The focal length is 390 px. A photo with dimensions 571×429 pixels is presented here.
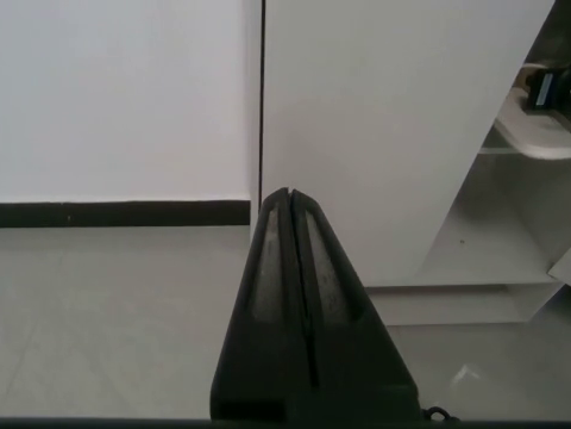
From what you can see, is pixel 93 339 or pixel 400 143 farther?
pixel 93 339

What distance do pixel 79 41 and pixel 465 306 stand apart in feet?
2.258

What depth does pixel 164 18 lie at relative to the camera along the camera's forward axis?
1.588 feet

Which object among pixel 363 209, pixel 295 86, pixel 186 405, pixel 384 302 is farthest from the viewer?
pixel 384 302

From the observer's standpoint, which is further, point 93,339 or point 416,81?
point 93,339

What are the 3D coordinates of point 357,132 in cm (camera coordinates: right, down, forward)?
(6.3, -7.2, 34.9)

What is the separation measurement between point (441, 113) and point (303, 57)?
0.134 meters

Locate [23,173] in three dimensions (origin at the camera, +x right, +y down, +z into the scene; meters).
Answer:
(-0.433, -0.068, 0.611)

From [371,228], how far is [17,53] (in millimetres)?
510

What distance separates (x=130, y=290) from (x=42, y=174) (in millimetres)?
241

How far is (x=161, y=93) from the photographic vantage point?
1.795 feet

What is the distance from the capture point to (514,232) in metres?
0.598

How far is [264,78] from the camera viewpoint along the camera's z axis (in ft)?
0.991

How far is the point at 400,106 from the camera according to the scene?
0.335 meters

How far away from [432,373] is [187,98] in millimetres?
541

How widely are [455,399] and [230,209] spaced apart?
1.493ft

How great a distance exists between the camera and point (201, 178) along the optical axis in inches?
25.61

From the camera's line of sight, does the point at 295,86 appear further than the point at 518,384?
No

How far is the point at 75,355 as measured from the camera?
548 millimetres

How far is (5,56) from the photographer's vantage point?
492 mm

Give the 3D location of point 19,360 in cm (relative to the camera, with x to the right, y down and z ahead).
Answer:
(-39.0, 21.4, 53.8)

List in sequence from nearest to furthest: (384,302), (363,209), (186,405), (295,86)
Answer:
(295,86), (363,209), (186,405), (384,302)

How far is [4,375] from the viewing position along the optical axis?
522 millimetres
